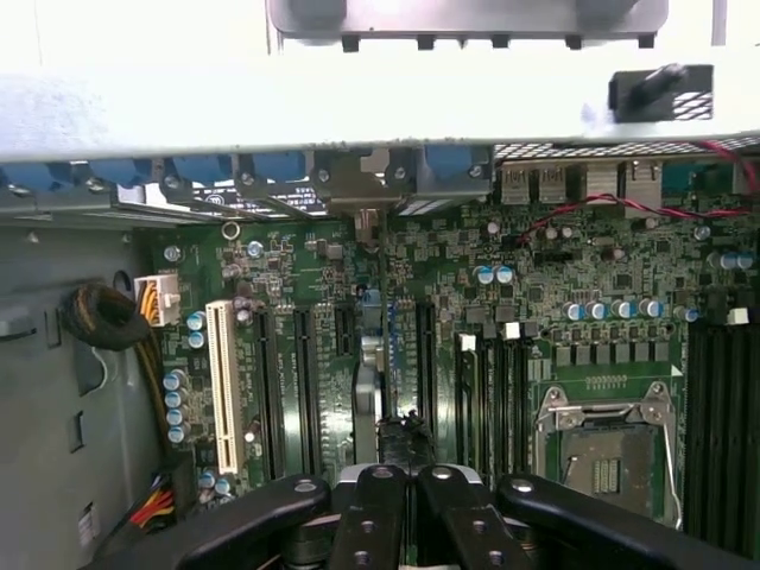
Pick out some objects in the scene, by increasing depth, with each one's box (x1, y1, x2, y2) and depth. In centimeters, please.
- black cable bundle: [61, 283, 151, 352]; 17.9 cm
- white power connector: [134, 273, 180, 328]; 21.8 cm
- white expansion slot: [205, 300, 245, 474]; 22.5 cm
- blue capacitor: [495, 266, 514, 285]; 23.0 cm
- blue capacitor: [475, 266, 495, 285]; 23.1 cm
- blue capacitor: [186, 311, 205, 331]; 23.1 cm
- blue capacitor: [188, 331, 205, 349]; 23.2 cm
- blue capacitor: [162, 369, 186, 391]; 23.3 cm
- blue capacitor: [166, 408, 184, 426]; 23.4 cm
- blue capacitor: [639, 298, 663, 318]; 23.4 cm
- blue capacitor: [736, 252, 754, 271]; 23.5 cm
- black memory slot: [334, 304, 356, 356]; 23.5 cm
- black memory slot: [416, 302, 438, 442]; 23.7 cm
- black memory slot: [293, 308, 323, 475]; 23.8 cm
- blue capacitor: [198, 470, 216, 489]; 23.9 cm
- green motherboard: [145, 196, 758, 527]; 24.1 cm
- black memory slot: [253, 310, 285, 480]; 24.1 cm
- black memory slot: [493, 341, 511, 481]; 24.3 cm
- black memory slot: [704, 330, 732, 545]; 24.4 cm
- black memory slot: [509, 341, 532, 473]; 24.7 cm

